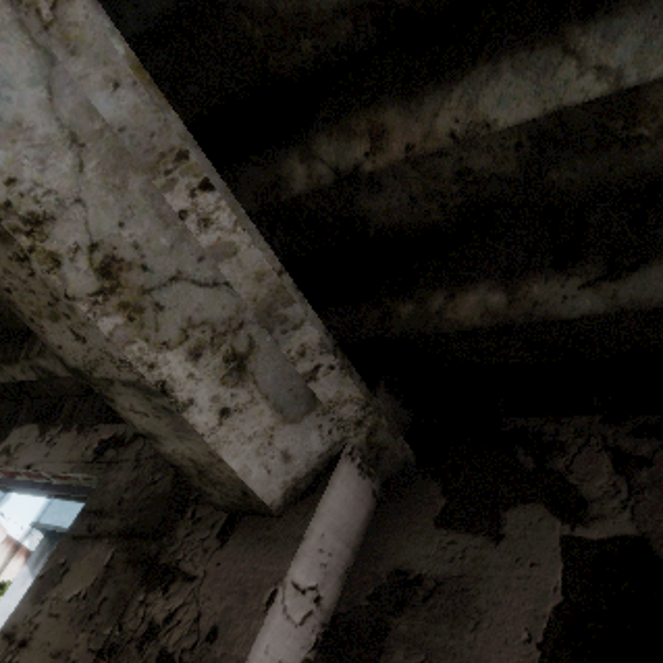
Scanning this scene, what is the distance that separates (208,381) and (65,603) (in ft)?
4.69

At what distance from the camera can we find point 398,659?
1.64 meters

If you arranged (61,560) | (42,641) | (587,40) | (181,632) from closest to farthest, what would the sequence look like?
1. (587,40)
2. (181,632)
3. (42,641)
4. (61,560)

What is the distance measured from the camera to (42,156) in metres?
1.33

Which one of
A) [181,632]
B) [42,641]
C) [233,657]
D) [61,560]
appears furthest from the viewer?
[61,560]

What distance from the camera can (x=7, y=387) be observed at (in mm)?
4015

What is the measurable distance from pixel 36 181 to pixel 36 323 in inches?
15.3

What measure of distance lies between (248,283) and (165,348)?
10.4 inches

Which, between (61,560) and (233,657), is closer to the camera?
(233,657)

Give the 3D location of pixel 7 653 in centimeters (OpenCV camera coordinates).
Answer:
(-128, 127, 238)

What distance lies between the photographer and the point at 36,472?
342 centimetres

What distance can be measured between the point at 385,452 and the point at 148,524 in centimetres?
111

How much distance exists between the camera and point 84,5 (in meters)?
1.30

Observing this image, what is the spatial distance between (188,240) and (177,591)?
1.02 metres

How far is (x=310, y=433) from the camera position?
1878 millimetres

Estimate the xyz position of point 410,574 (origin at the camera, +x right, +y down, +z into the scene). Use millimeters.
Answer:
(205, 671, 1811)

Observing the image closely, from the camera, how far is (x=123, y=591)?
7.61 ft

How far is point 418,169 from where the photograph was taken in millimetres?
1758

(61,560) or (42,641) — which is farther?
(61,560)

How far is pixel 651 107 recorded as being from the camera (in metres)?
1.46

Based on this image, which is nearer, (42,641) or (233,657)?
(233,657)

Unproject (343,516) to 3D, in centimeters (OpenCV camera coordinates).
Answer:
(3, 54, 192)

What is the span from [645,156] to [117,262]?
115 centimetres
